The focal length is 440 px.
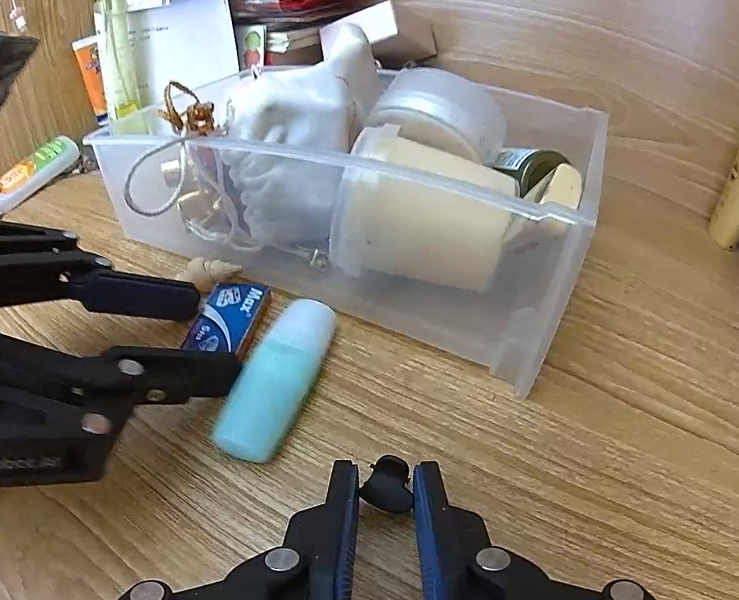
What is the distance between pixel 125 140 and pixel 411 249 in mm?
152

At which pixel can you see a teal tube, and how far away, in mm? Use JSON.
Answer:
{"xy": [275, 384], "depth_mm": 147}

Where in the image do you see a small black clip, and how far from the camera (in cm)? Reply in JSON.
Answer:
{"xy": [385, 484], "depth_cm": 11.6}

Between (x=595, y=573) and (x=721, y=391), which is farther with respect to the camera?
(x=721, y=391)

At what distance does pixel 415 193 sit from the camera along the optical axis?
0.431ft

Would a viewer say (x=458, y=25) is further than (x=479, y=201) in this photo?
Yes

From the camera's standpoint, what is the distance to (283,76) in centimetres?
17.8

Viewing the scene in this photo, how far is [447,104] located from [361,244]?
76 mm

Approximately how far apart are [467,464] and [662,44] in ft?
1.146

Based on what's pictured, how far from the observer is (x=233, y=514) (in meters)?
0.122

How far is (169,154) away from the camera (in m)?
0.175

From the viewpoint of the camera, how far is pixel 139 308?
170 mm

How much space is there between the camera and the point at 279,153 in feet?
0.480

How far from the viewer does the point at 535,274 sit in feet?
0.412

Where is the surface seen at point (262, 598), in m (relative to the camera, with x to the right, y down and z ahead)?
(-0.018, 0.047, 0.057)

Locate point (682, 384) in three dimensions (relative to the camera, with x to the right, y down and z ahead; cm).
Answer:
(14.4, 3.3, 16.1)

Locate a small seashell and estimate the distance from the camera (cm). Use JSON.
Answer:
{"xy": [210, 266], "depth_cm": 20.3}

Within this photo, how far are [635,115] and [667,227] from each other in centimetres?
10.1

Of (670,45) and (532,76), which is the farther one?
(532,76)

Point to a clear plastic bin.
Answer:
[558, 296]

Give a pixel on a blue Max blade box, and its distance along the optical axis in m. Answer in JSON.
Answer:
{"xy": [226, 315], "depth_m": 0.179}

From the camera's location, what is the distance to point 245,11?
0.298m
